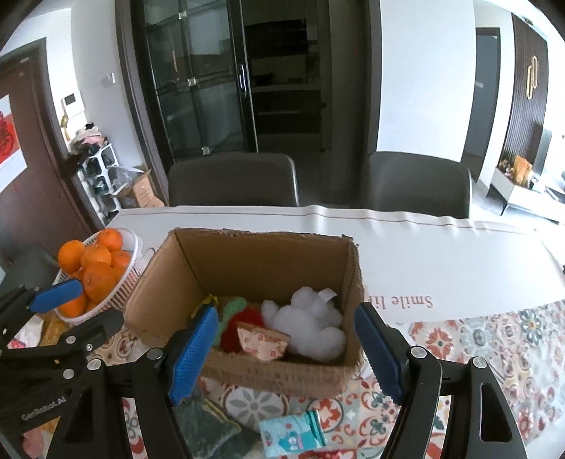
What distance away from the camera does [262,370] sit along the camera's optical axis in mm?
162

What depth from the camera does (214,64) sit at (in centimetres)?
108.6

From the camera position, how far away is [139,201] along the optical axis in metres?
1.483

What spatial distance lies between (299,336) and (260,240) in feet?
0.390

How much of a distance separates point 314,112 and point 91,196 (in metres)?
2.726

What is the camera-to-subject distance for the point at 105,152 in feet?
4.287

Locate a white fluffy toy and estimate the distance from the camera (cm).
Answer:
(308,325), 24.9 cm

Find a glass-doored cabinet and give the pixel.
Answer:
(203,74)

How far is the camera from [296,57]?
2.418 metres

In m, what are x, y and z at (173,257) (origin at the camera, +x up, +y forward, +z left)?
(-0.036, 0.284, 0.147)

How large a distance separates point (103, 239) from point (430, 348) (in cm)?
65.6

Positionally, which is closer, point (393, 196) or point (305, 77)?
point (393, 196)

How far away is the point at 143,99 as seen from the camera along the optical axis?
1204 mm

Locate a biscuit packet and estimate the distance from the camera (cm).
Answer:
[262, 340], 23.9 cm

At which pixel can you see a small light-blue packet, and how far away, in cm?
(293,433), 18.5 cm

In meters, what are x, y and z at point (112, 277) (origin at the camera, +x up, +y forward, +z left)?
(-0.075, 0.310, 0.290)

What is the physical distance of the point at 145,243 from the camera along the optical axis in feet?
1.671

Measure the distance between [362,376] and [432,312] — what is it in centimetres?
16.8

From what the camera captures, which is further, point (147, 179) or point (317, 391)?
point (147, 179)

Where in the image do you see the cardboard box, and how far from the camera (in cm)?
(278,377), 16.9 cm

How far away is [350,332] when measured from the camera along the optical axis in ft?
0.700

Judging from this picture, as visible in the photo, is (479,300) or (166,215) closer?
(479,300)

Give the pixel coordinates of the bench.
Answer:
(488, 336)
